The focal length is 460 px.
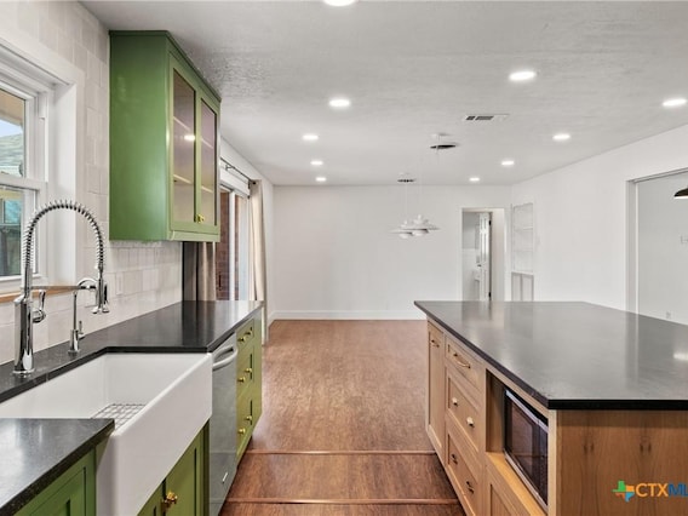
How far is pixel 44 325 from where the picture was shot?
5.99 feet

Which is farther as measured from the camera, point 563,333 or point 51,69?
point 563,333

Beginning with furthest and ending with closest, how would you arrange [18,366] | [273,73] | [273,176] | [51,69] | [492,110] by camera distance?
[273,176] > [492,110] > [273,73] > [51,69] > [18,366]

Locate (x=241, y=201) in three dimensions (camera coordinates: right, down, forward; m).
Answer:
(-1.44, -0.79, 6.49)

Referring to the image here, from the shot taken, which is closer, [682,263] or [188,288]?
[188,288]

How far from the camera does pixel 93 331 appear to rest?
7.18 ft

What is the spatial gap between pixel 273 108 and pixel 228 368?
231cm

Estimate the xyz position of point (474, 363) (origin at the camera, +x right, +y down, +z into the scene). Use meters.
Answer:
(0.57, 0.47, 2.07)

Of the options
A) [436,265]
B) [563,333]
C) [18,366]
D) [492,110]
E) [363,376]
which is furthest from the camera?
[436,265]

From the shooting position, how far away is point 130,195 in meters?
2.40

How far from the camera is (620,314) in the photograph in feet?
9.80

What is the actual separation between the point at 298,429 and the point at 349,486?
90cm

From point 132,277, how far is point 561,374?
2.22 meters

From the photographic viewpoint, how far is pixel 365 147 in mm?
5327

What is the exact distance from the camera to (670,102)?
3736 mm

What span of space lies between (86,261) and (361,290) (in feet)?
23.0

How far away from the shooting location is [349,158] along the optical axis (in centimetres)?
601

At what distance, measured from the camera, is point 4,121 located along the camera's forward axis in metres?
1.75

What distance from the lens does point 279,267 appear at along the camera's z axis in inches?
351

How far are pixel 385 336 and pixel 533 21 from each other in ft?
18.0

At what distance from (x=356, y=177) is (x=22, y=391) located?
22.1ft

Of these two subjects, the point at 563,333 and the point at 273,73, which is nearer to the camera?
the point at 563,333

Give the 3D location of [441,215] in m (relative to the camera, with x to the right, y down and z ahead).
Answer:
(1.86, -0.82, 8.93)
